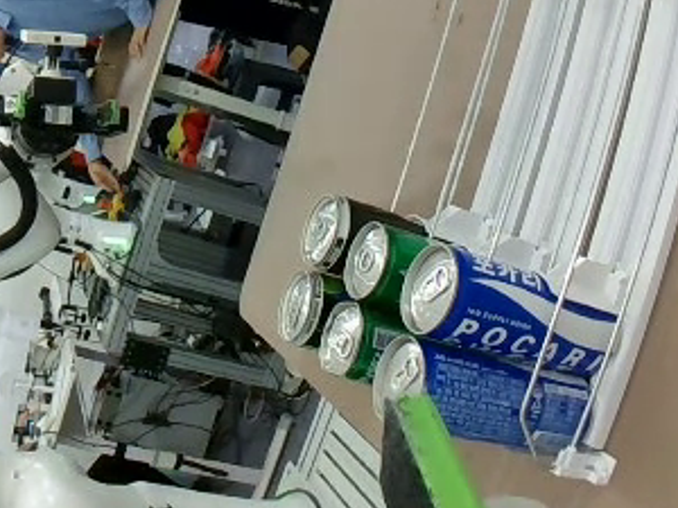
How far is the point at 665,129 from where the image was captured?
0.614m

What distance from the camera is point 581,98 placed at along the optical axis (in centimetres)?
71.4

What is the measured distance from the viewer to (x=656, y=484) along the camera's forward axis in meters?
0.540

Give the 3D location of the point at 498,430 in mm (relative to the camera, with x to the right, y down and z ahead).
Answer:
(116, 125, 576)

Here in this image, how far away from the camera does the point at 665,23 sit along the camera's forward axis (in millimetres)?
637

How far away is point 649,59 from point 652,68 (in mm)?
11

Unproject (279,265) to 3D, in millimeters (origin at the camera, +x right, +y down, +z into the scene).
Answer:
(-91, 18, 1263)

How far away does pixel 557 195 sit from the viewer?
28.33 inches

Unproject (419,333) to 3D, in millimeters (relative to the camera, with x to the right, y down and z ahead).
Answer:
(53, 52, 537)

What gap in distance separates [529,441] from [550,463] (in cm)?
4.7

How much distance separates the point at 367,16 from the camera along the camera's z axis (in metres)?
1.265

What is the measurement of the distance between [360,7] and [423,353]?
0.893 metres

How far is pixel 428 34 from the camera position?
104.1 centimetres

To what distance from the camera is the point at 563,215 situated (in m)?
0.703

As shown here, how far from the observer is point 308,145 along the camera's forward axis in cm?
136.1
